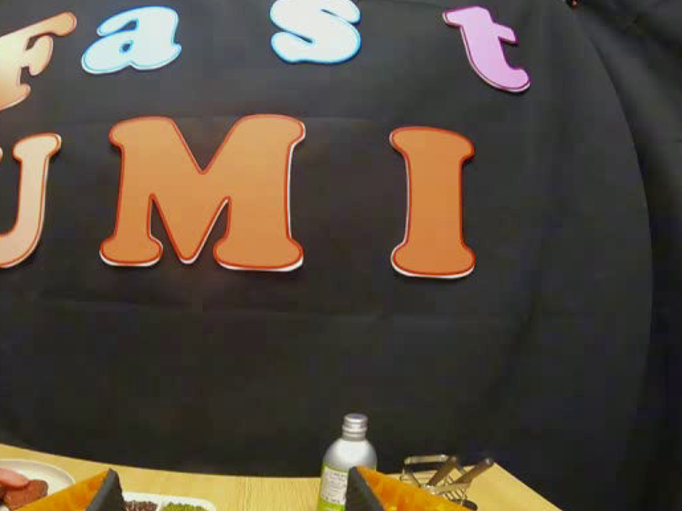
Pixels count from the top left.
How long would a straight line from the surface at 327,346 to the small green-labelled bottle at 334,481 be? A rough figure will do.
0.35 m
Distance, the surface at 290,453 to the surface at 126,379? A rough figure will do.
0.36 m
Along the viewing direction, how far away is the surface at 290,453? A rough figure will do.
0.73 m
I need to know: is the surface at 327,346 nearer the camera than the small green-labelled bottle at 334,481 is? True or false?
false
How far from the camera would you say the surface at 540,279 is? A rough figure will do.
0.80 m
